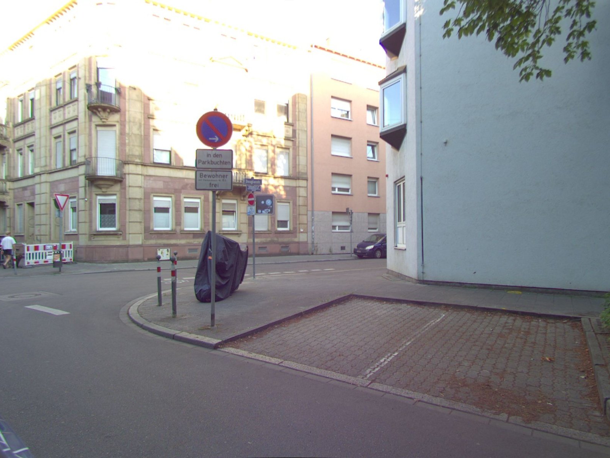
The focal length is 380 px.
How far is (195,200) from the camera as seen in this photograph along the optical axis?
2190 cm

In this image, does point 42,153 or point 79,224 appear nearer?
point 79,224

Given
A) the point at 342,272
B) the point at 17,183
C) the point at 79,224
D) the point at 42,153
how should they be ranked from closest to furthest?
the point at 342,272
the point at 79,224
the point at 42,153
the point at 17,183

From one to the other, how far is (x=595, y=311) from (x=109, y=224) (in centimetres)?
2374

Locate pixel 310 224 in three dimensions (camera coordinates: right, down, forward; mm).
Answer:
(358, -315, 26208)

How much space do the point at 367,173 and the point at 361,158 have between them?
4.01 ft

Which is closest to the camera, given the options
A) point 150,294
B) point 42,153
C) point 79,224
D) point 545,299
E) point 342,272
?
point 545,299

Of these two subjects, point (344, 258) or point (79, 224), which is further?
point (344, 258)

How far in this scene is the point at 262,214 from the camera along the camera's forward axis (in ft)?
41.7

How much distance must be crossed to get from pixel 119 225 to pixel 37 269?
412 cm

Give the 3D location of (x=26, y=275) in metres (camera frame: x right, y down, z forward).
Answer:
(-11.46, 1.87, 15.30)

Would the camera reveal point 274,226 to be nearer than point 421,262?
No

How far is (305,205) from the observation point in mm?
25923

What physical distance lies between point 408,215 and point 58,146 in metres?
20.8

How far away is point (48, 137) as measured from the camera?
868 inches

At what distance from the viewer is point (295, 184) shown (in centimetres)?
2577

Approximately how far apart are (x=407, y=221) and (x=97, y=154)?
53.7 feet

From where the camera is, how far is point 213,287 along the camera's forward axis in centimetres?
809

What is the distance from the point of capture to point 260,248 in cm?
2409

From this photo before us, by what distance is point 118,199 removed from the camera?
1945 centimetres

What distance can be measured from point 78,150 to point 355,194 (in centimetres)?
1814

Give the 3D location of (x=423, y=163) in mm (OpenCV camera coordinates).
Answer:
(3106, -1674, 10084)

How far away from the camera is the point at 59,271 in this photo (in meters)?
16.1
